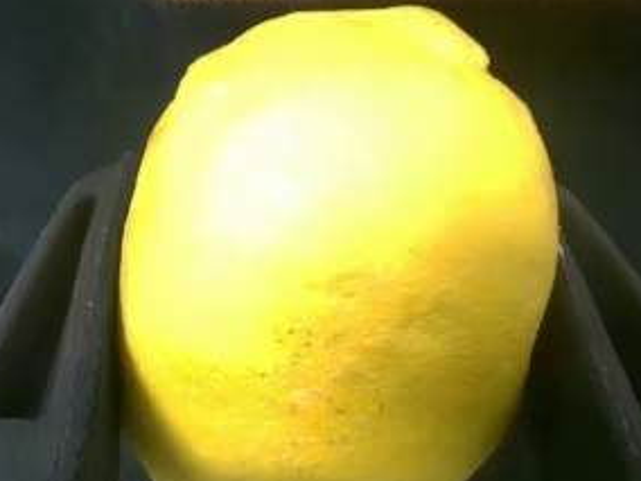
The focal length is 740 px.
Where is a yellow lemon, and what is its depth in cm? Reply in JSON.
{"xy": [341, 226], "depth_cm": 8.5}
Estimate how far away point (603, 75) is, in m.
0.206
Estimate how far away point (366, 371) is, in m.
0.089
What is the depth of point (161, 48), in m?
0.206
